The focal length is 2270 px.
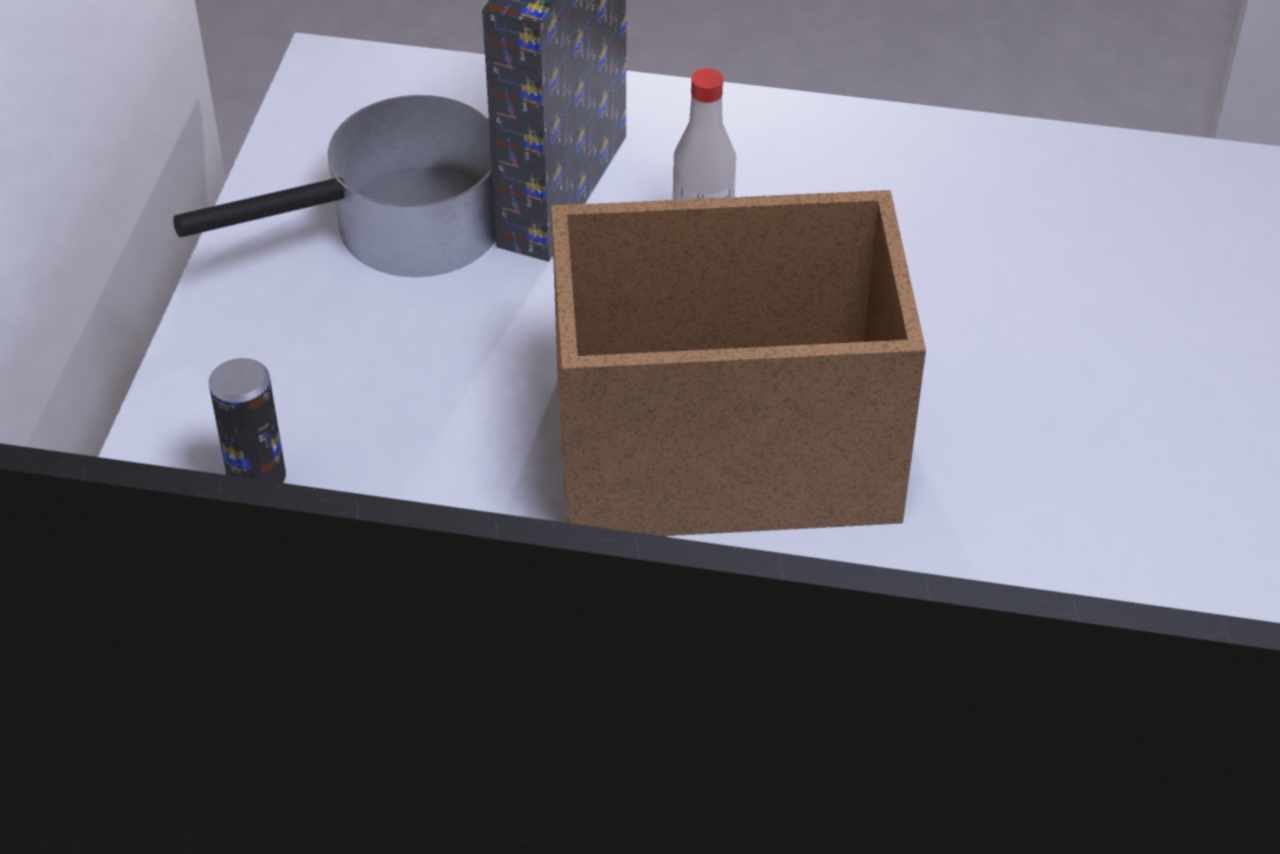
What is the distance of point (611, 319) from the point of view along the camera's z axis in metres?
2.077

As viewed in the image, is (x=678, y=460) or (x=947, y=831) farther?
(x=678, y=460)

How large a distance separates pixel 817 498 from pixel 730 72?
189.5 centimetres

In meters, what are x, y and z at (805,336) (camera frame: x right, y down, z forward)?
(0.154, -0.084, 2.112)

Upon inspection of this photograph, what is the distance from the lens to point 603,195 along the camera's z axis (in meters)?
2.328

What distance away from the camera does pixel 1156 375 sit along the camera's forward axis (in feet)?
7.069

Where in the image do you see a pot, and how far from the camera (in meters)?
(398, 171), 2.347 meters

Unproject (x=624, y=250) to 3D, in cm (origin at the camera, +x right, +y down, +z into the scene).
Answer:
(-1.4, -15.7, 201.6)

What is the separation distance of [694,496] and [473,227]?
413 mm

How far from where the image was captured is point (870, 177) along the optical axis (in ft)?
7.703

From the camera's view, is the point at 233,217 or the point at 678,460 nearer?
the point at 678,460

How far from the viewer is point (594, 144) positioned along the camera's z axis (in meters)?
2.293

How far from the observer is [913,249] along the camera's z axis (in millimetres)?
2274

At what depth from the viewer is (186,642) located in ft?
4.833

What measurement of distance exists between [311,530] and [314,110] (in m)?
1.140

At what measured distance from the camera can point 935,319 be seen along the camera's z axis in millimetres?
2206

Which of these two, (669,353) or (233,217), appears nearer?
(669,353)

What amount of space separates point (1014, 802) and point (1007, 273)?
0.911m
